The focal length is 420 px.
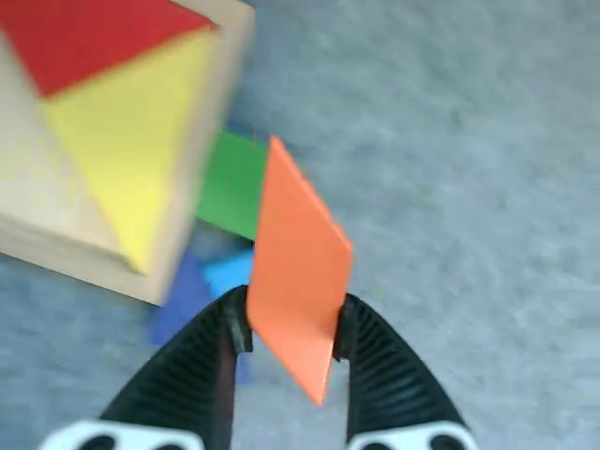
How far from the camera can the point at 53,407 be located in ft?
0.618

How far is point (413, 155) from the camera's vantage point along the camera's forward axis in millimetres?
179

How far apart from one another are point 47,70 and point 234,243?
0.303 ft

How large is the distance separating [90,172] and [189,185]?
0.036m

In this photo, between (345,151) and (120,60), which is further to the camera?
(345,151)

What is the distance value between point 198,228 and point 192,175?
0.080 feet

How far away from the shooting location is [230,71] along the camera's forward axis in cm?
15.9

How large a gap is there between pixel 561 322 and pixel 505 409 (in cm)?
5.1

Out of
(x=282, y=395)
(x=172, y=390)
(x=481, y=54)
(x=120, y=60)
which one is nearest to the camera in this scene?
(x=172, y=390)

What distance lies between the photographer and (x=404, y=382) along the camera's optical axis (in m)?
0.088

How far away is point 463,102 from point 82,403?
21.1cm

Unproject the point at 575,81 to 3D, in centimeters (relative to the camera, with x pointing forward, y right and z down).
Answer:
(18.0, 11.2, -6.1)

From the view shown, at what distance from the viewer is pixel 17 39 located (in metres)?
0.147

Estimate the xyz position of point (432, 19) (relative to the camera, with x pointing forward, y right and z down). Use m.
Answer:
(0.169, 0.049, -0.082)

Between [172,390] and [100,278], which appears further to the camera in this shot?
[100,278]

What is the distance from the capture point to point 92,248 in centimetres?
16.9

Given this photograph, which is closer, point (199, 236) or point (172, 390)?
point (172, 390)

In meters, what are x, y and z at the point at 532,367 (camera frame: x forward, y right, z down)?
(0.207, 0.108, 0.070)

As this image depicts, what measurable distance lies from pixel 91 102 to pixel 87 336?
0.098 metres

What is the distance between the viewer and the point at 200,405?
0.267 feet

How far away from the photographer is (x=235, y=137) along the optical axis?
16.2cm

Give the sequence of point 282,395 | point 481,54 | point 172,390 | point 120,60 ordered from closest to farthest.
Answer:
point 172,390 → point 120,60 → point 481,54 → point 282,395

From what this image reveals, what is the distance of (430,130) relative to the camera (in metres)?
0.178
